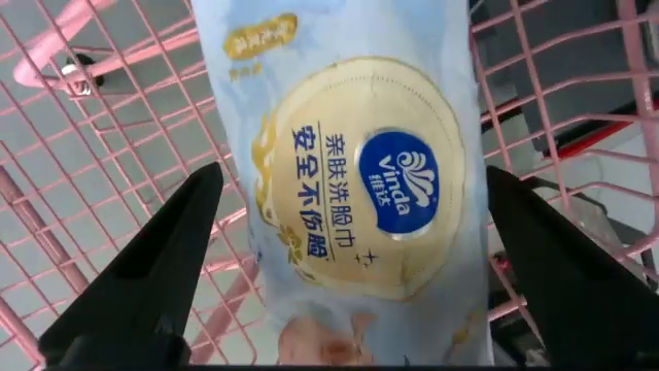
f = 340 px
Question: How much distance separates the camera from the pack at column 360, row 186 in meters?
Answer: Roughly 0.085 m from the viewpoint.

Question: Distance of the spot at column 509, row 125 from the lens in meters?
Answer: Depth: 0.315 m.

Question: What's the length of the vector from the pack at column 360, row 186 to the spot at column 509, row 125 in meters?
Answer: That's roughly 0.288 m.

